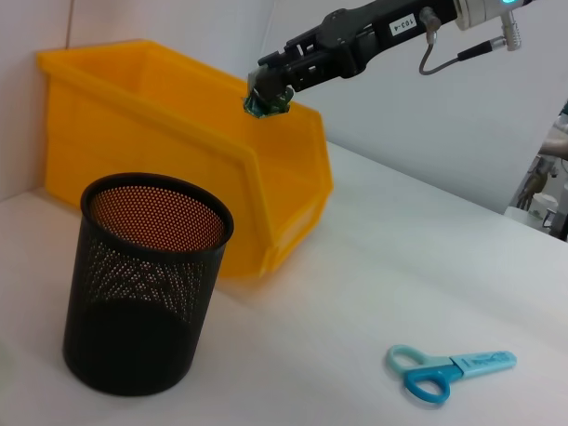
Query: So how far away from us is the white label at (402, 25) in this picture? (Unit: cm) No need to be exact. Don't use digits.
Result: forty-one centimetres
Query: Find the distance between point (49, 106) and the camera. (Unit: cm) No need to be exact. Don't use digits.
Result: forty-four centimetres
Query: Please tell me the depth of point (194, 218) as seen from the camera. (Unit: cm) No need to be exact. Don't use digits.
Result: thirty-five centimetres
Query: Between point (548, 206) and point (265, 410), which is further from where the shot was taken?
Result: point (548, 206)
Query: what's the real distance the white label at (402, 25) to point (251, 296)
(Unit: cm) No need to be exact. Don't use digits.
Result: twenty-three centimetres
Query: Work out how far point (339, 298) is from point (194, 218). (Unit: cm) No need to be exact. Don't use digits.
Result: eighteen centimetres
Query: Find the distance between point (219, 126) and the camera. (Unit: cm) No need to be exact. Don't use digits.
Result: fifty-two centimetres
